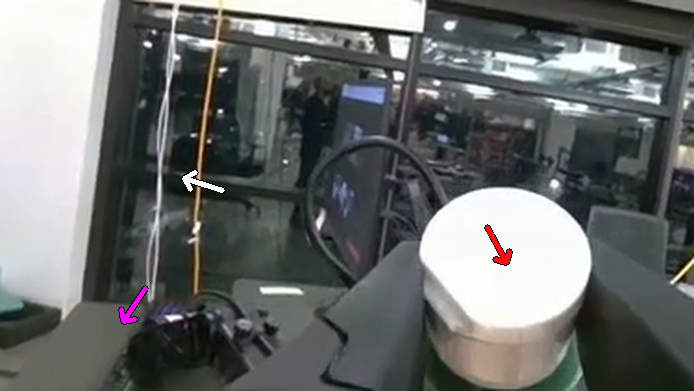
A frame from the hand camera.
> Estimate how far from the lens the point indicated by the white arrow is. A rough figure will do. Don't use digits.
twelve feet
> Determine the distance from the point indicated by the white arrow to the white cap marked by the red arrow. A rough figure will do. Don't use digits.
thirteen feet
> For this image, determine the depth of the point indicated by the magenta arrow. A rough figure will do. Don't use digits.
five feet
